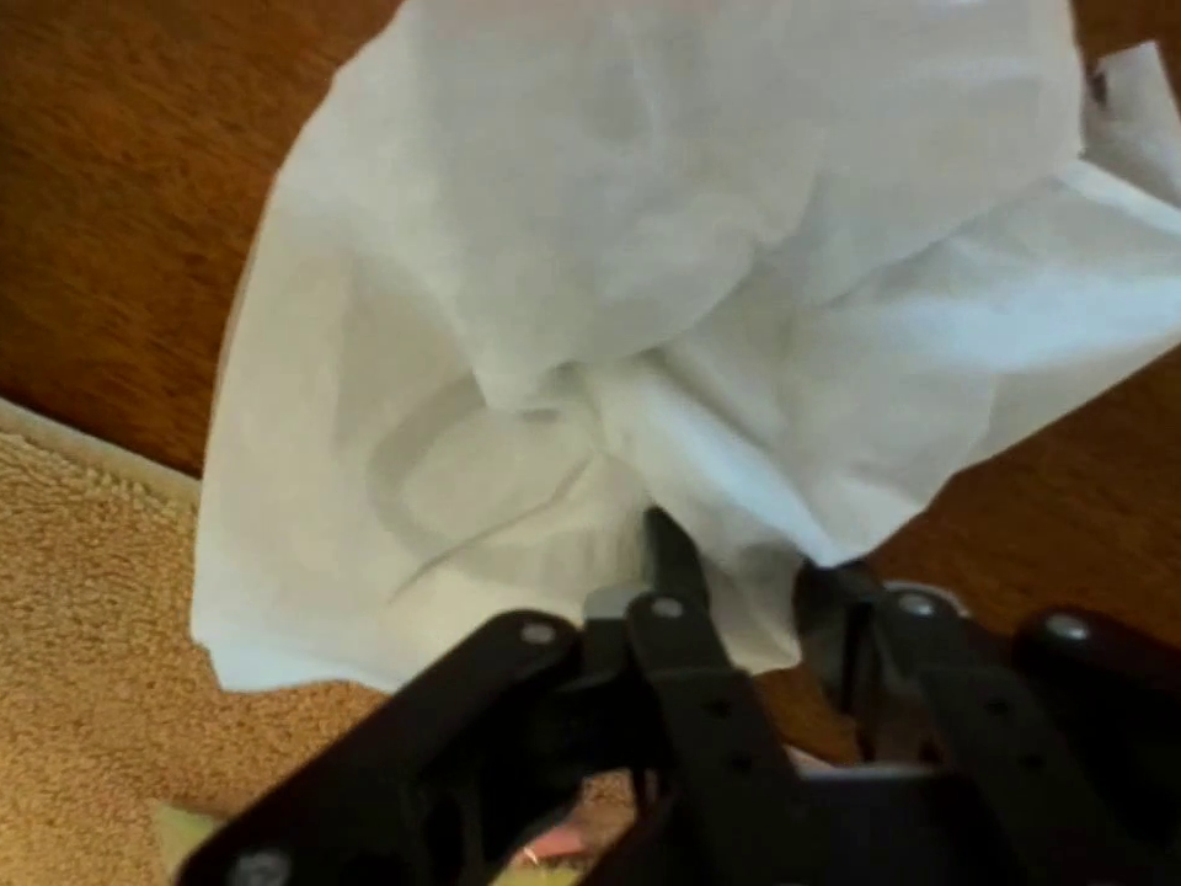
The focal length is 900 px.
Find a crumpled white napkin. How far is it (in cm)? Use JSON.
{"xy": [648, 246], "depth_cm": 14.5}
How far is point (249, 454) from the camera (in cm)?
16.7
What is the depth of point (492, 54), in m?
0.14
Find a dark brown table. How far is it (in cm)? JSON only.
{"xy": [94, 246], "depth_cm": 17.3}
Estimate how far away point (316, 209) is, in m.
0.15
